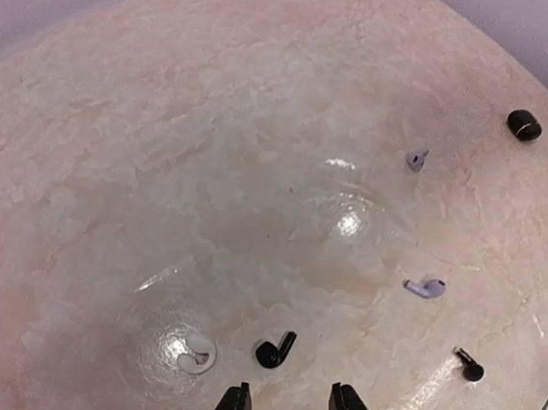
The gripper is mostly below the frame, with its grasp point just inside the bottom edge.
Operator: Along the viewing direction, how far away is the black earbud at pixel (x=270, y=355)?
Robot: 210mm
Operator: Tell me whether the jaws would still fall short of the lavender earbud at pixel (x=433, y=289) once pushed 70mm along their axis.
Robot: Yes
Operator: Based on this wrist cam shot, is the black earbud at pixel (x=270, y=355) left of where the TCP is now?
Robot: Yes
Operator: How far must I translate sideways so my jaws align with the lavender earbud at pixel (x=433, y=289)?
Robot: Right by 115mm
